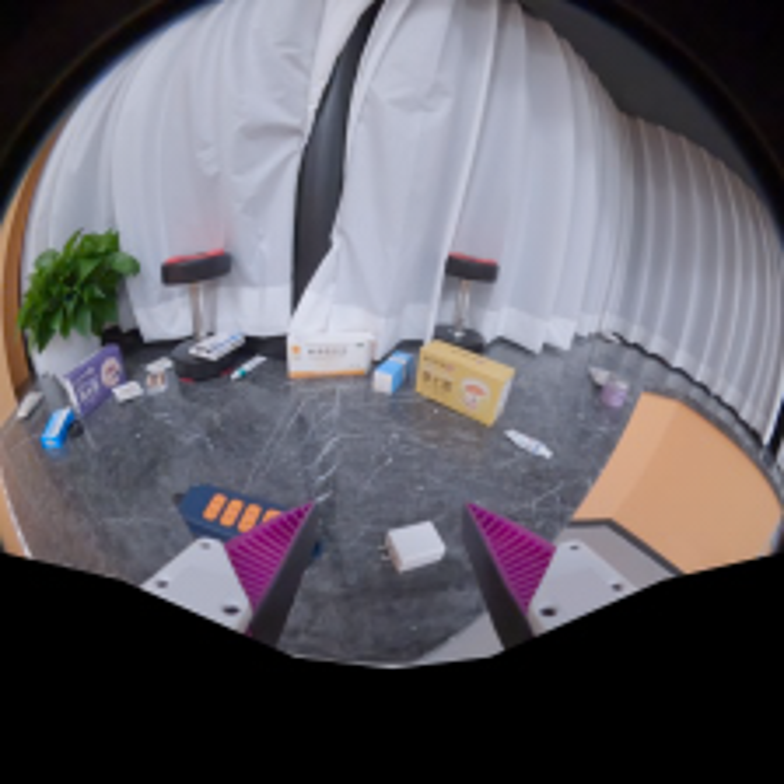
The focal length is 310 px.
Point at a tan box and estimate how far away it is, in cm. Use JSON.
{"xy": [477, 386], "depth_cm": 53.1}
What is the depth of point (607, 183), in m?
0.871
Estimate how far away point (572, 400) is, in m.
0.669
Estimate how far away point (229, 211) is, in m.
0.471
